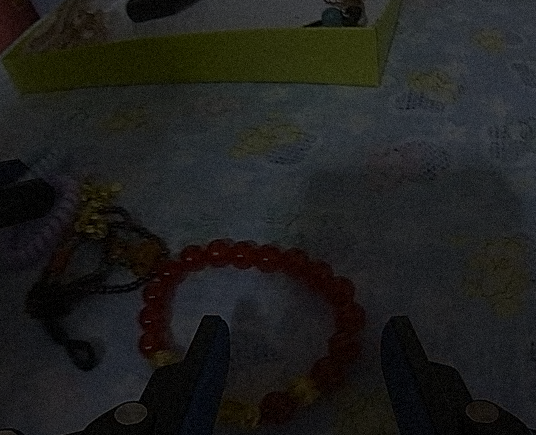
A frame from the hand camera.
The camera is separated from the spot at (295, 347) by 0.13 m.
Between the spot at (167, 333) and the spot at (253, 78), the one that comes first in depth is the spot at (167, 333).
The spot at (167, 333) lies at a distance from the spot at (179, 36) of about 0.15 m.
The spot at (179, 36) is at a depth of 0.21 m.
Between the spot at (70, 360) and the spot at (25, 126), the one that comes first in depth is the spot at (70, 360).
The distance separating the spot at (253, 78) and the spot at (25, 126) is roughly 0.16 m.
